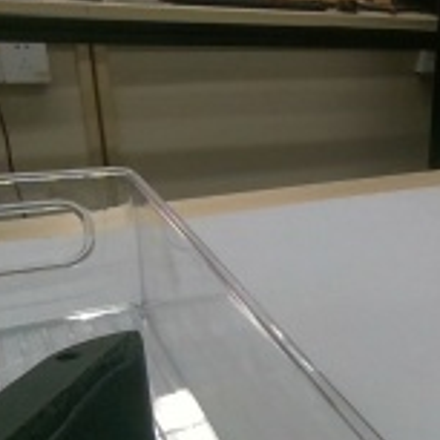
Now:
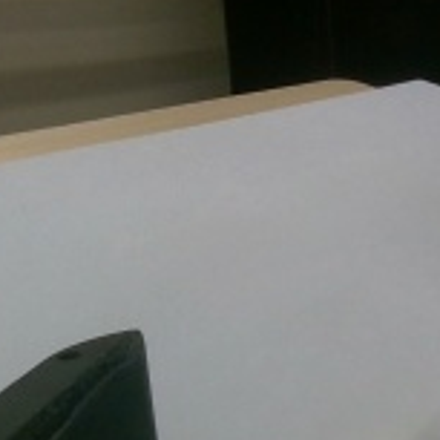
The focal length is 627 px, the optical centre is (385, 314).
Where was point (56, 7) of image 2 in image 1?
[295, 96]
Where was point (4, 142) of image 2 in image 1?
[324, 187]
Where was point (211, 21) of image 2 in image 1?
[412, 110]
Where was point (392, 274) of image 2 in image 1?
out of view
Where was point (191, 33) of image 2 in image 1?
[395, 119]
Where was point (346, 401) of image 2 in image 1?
out of view
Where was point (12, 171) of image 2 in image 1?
[355, 202]
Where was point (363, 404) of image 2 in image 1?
out of view
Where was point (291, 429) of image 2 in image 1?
out of view
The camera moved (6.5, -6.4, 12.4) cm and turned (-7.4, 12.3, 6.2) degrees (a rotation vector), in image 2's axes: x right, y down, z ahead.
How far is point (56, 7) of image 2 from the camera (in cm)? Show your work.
Match in image 1: (295, 96)
Lens distortion: too large to triangulate
Estimated depth ≈ 131.4 cm
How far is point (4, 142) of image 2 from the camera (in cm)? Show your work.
Match in image 1: (324, 187)
Lens distortion: too large to triangulate
Estimated depth ≈ 43.5 cm
